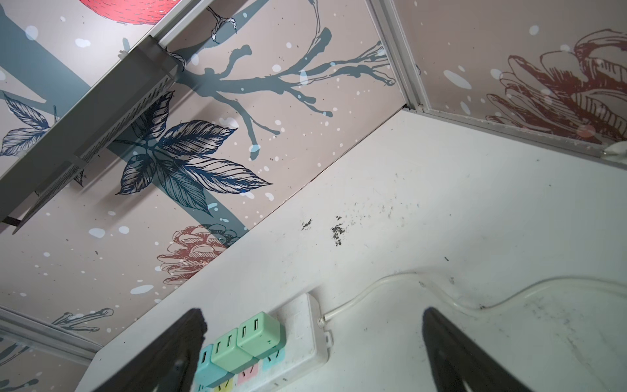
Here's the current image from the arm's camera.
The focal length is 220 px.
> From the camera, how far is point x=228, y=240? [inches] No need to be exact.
Around 26in.
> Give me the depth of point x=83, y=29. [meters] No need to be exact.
That's 0.42m.
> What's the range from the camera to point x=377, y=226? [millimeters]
351mm or so.
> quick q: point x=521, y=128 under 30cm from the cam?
No
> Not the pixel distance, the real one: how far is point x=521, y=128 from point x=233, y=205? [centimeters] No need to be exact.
Looks like 64cm.
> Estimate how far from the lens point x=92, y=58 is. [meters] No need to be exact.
About 0.44m from the camera.
